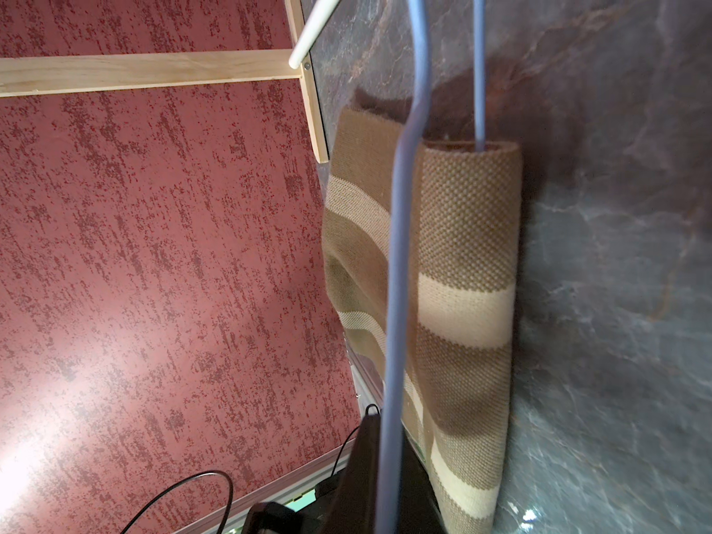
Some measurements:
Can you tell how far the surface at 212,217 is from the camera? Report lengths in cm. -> around 52.5 cm
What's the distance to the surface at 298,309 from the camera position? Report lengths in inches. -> around 24.5 in
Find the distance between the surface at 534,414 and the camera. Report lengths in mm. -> around 160 mm
